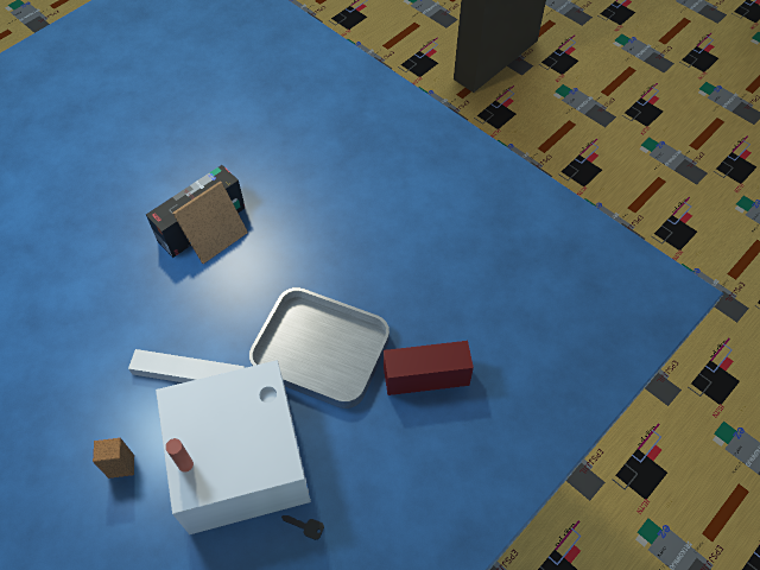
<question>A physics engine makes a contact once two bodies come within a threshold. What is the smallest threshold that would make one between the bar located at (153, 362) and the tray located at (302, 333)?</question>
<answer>Approximately 0.8 cm</answer>
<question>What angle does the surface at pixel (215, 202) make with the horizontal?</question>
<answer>Approximately 62 deg</answer>
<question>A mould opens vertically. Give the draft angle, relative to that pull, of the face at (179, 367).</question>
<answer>Approximately 90 deg</answer>
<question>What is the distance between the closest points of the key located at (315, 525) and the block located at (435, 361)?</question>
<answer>Approximately 15.8 cm</answer>
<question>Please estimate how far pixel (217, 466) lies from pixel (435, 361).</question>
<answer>Approximately 25.4 cm</answer>
